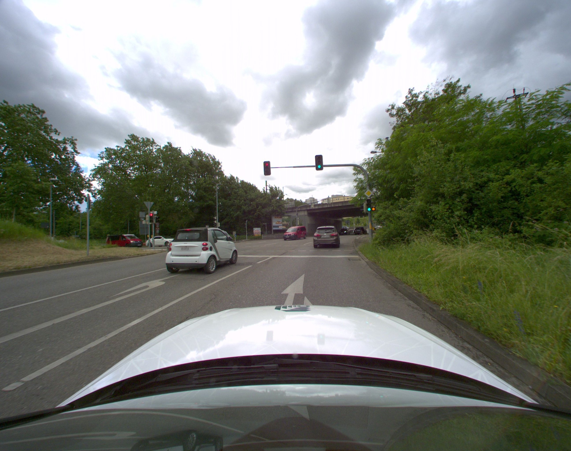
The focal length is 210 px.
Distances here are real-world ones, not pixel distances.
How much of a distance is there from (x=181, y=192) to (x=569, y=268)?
4383cm

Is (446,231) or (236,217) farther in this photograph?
(236,217)

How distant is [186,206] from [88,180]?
13847 mm

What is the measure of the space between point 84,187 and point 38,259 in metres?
25.3

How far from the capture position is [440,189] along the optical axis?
744cm

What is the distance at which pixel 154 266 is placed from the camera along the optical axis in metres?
8.56

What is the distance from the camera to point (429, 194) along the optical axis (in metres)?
8.11

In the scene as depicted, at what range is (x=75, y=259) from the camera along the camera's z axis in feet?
30.7

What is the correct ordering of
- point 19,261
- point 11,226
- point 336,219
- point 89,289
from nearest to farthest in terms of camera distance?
point 89,289 < point 19,261 < point 11,226 < point 336,219

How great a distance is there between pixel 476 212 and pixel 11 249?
774 inches

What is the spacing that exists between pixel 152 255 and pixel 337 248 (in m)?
11.2

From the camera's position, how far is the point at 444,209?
740cm

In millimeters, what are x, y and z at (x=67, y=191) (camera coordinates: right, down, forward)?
(-28938, -4229, 27790)

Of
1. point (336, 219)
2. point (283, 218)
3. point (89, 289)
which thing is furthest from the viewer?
point (336, 219)

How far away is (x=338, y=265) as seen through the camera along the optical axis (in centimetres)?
815

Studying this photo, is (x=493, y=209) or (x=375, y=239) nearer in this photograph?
(x=493, y=209)

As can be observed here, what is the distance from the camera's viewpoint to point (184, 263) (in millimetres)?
6905

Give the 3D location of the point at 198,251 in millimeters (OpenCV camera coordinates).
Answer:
(-2948, 864, 6951)

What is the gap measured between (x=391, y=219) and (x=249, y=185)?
3737 centimetres

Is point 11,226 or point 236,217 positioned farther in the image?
point 236,217

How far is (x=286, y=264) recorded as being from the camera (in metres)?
8.44

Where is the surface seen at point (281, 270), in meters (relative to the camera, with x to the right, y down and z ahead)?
(-0.27, 1.56, 7.36)

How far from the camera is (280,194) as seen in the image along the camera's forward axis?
1698 inches
